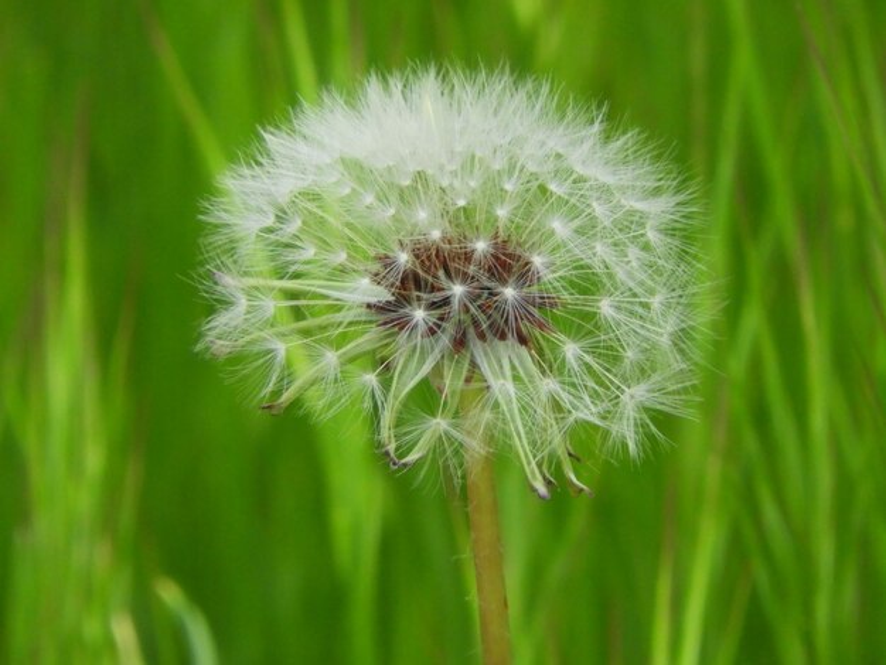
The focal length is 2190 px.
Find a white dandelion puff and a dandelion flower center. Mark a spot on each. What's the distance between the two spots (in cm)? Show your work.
White dandelion puff: pixel (459, 269), depth ≈ 18.6 cm
Dandelion flower center: pixel (462, 292), depth ≈ 18.4 cm
Offset in the image plane ≈ 0.2 cm
Depth offset = 18.6 - 18.4 = 0.2 cm
Distance = sqrt(offset in the image plane^2 + depth offset^2) = sqrt(0.2^2 + 0.2^2) = 0.3 cm
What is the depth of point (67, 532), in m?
0.238
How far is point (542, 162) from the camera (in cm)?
20.3
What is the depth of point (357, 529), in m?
0.246
